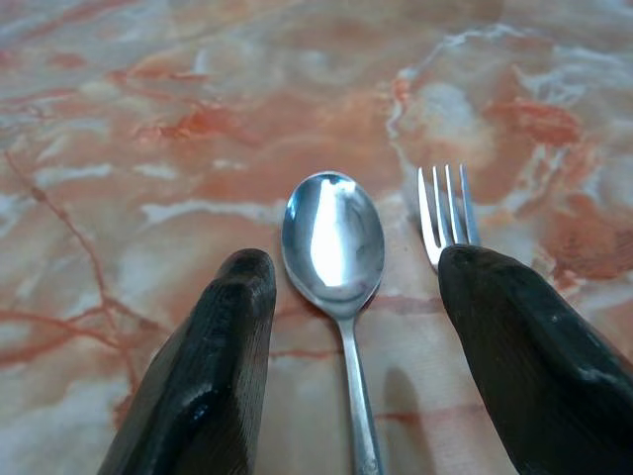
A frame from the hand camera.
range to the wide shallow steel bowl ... wide shallow steel bowl not visible
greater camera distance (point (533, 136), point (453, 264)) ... point (533, 136)
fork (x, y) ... (445, 213)
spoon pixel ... (334, 247)
